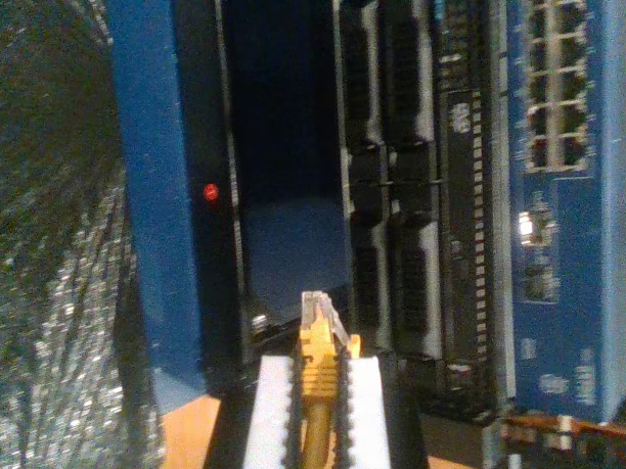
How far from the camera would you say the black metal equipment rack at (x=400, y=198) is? 320 mm
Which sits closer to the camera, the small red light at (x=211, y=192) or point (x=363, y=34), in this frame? Point (x=363, y=34)
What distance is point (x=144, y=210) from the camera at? 415 mm
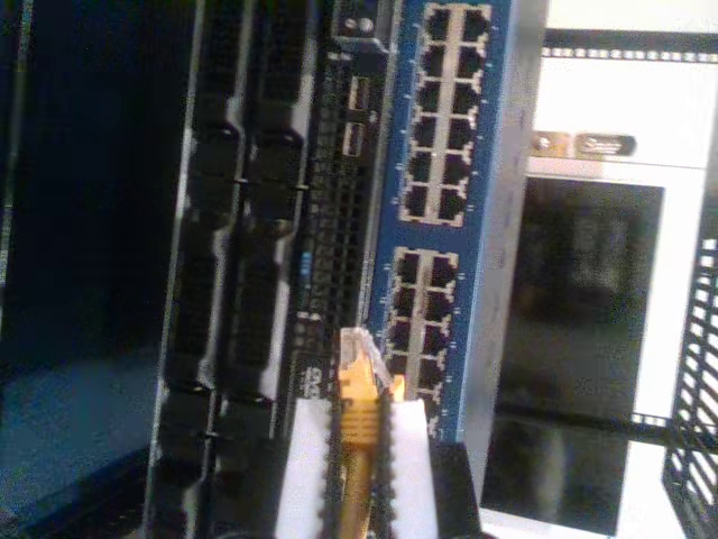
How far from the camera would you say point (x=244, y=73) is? 286 mm
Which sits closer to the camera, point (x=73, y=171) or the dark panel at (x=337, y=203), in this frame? The dark panel at (x=337, y=203)
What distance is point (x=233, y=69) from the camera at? 287 mm
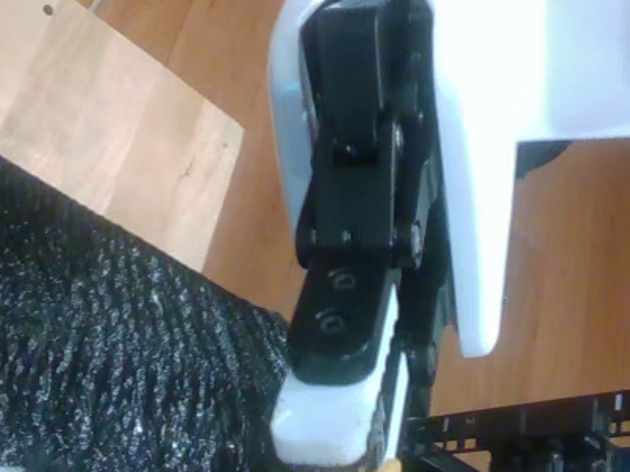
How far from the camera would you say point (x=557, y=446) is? 591 mm
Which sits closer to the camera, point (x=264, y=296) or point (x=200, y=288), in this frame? Point (x=200, y=288)
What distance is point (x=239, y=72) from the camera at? 2172 mm
